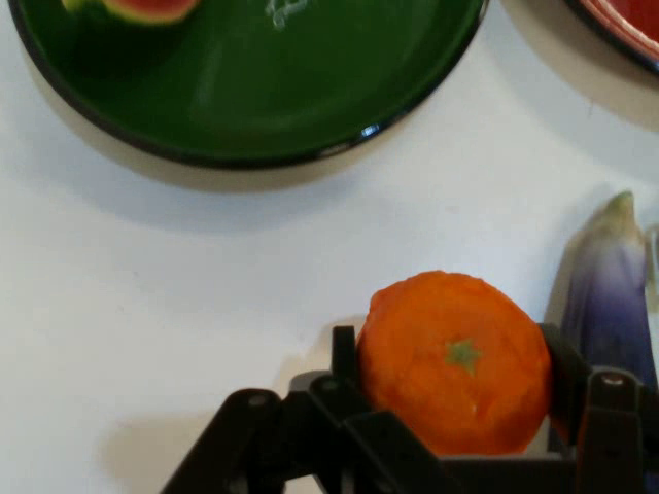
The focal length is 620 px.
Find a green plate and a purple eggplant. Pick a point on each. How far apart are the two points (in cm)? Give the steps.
Green plate: pixel (310, 93), depth ~ 29.8 cm
Purple eggplant: pixel (610, 298), depth ~ 25.4 cm
Gap across the image ~ 15.5 cm
Depth gap = 29.8 - 25.4 = 4.4 cm
Straight-line distance = sqrt(gap across the image**2 + depth gap**2) = sqrt(15.5**2 + 4.4**2) = 16.1 cm
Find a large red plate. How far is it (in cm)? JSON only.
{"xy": [630, 29], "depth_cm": 28.4}
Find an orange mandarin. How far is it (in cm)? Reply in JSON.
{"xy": [455, 360], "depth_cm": 15.6}
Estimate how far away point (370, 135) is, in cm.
26.5
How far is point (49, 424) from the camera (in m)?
0.271
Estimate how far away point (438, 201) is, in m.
0.291
